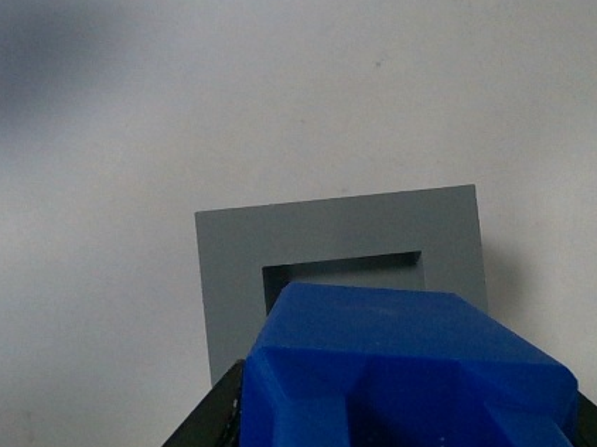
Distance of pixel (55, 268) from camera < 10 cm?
No
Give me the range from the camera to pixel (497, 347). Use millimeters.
80 mm
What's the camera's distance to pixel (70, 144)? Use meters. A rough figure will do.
0.26 m
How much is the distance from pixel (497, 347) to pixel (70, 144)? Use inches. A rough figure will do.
9 in
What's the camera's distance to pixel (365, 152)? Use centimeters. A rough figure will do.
26 cm
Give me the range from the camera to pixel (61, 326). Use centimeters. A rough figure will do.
25 cm
